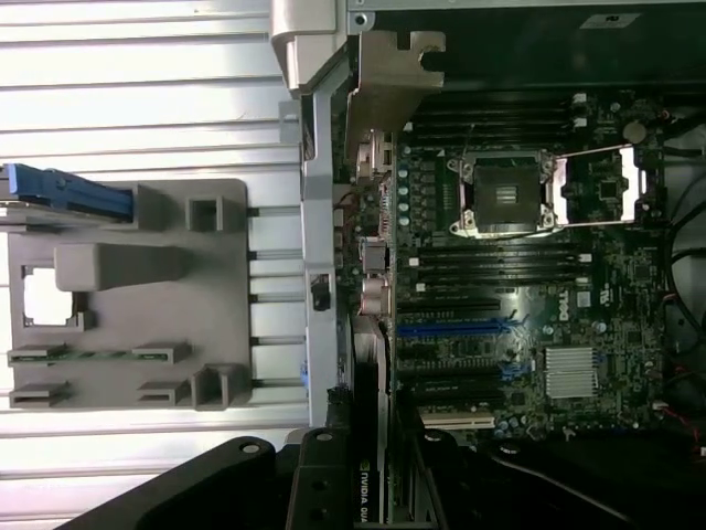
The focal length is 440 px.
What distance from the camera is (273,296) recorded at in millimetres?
405

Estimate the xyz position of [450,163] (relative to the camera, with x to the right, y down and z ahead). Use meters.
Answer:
(0.086, -0.093, 0.379)

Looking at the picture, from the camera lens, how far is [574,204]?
381 mm

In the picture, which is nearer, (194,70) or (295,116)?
(295,116)

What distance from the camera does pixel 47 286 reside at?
0.381 metres

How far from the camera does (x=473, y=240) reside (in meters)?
0.382

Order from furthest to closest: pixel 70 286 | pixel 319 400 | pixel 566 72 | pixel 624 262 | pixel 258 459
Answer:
pixel 624 262, pixel 566 72, pixel 70 286, pixel 319 400, pixel 258 459

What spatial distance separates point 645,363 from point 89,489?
0.530 metres

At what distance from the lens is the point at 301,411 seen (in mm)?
405

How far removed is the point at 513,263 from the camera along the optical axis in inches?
15.06

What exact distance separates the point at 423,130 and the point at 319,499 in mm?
346

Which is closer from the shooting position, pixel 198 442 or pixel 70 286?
pixel 70 286

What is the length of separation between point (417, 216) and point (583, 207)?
14.8 centimetres

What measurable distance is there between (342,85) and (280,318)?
0.225 meters

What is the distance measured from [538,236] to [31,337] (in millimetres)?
468

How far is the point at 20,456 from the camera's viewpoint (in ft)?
1.343

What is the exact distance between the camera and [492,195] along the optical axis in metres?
0.380

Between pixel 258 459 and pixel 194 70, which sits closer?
pixel 258 459

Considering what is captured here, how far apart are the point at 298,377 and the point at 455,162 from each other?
240 mm

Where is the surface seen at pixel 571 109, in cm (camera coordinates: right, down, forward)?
(18.9, -13.7, 36.9)

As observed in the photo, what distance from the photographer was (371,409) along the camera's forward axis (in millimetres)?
139

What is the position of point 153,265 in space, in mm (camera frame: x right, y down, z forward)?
(-159, -4, 348)

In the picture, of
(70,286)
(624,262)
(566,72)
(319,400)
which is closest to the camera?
(319,400)
